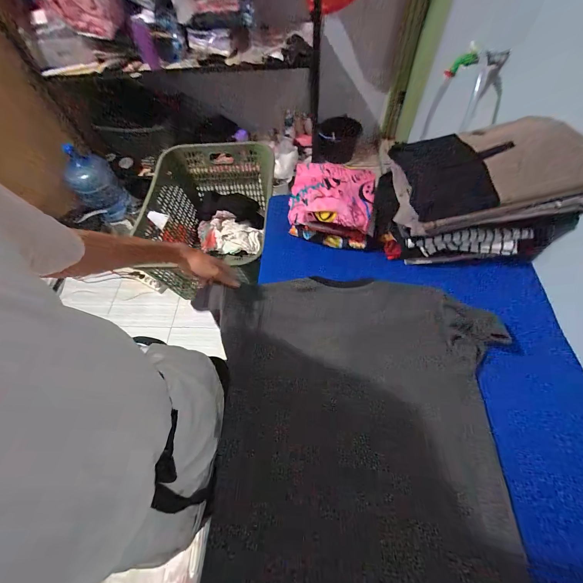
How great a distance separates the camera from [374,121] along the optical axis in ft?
7.11

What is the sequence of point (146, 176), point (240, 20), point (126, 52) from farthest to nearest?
point (146, 176), point (126, 52), point (240, 20)

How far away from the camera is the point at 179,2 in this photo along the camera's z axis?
1263mm

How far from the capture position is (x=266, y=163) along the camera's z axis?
1038mm

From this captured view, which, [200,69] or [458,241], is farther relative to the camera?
[200,69]

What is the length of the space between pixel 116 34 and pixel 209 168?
3.185ft

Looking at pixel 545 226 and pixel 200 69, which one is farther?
pixel 200 69

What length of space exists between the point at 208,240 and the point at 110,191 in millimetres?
1096

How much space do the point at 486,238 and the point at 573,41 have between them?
70.5 cm

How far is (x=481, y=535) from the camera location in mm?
457

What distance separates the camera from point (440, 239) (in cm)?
59.0

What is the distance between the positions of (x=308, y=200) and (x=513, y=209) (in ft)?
1.38

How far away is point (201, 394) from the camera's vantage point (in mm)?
460

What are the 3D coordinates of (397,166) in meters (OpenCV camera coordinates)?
(0.253, -0.299, 0.639)

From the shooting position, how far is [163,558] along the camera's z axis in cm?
38.5

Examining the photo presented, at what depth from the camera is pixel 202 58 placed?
55.00 inches

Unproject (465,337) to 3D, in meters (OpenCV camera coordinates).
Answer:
(0.343, 0.090, 0.524)

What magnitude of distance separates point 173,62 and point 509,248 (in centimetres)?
176.4

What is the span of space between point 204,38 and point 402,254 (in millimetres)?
1575

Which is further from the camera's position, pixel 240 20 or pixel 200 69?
pixel 200 69

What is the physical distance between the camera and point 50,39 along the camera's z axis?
139.7 cm

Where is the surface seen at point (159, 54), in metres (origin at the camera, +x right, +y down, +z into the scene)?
(-0.684, -1.230, 1.386)

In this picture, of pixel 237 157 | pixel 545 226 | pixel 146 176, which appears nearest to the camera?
pixel 545 226
